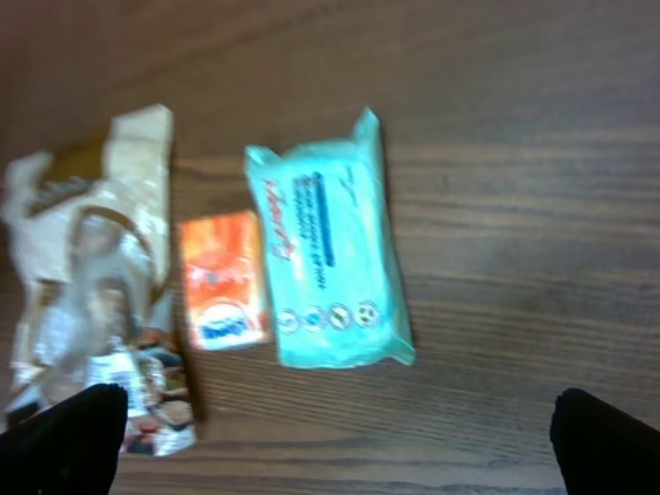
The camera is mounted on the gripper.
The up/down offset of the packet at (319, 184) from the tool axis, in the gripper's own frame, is 0.002 metres up.
